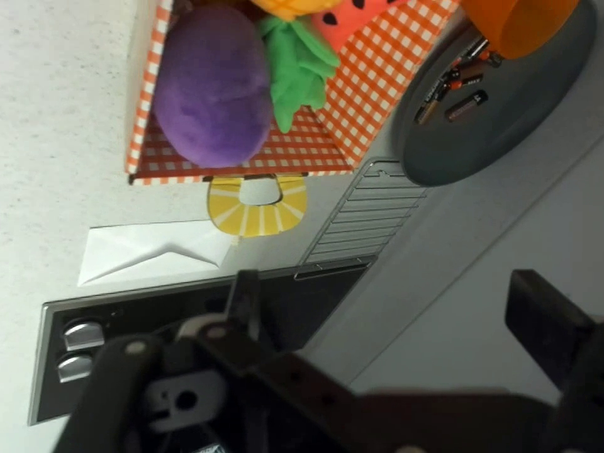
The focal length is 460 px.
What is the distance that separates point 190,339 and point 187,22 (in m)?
0.208

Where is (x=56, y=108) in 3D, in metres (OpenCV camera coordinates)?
(-0.174, -0.084, 0.324)

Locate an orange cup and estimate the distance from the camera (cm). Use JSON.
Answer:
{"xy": [517, 26], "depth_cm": 38.3}

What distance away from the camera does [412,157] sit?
0.571 metres

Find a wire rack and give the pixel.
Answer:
(372, 207)

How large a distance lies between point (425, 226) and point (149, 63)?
2.025 ft

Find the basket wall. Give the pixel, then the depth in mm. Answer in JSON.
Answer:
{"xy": [375, 82], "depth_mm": 357}

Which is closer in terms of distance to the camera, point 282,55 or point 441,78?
point 282,55

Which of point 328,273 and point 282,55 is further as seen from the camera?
point 328,273

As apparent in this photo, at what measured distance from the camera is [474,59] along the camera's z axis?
495 millimetres

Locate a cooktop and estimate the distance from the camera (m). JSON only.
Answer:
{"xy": [139, 321], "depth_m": 0.568}

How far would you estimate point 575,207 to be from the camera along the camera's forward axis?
594 mm

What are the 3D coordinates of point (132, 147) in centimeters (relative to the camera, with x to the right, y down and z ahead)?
(-9.2, -4.3, 25.0)

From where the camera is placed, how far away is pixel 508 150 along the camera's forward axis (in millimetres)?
624

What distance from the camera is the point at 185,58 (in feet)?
0.834

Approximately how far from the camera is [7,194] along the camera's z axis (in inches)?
13.96

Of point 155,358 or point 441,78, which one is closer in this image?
point 155,358

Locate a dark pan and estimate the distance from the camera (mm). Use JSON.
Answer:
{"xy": [492, 119], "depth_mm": 590}

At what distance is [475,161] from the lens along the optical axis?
0.629m

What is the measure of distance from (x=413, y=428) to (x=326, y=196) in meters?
0.508

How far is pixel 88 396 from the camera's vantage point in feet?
0.302

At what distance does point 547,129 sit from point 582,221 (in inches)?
4.89
